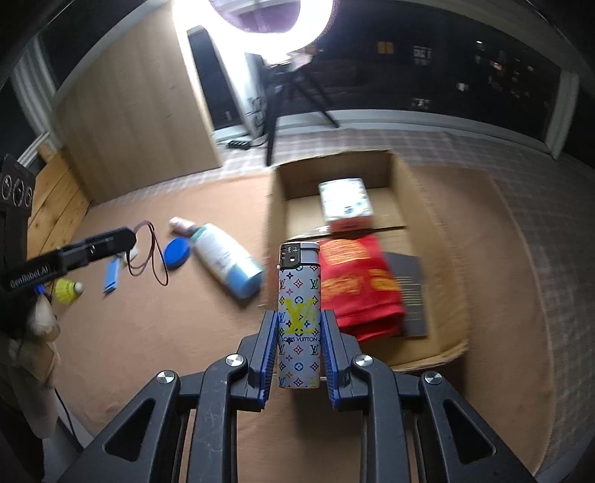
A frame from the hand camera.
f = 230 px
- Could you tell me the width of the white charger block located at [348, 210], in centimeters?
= 5.7
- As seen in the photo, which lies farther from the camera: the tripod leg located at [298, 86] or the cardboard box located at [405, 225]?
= tripod leg
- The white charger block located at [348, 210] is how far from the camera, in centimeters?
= 25.3
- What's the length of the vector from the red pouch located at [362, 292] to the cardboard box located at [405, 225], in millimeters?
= 131
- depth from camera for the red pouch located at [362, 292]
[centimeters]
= 18.4
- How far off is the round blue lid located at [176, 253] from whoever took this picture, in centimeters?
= 30.9
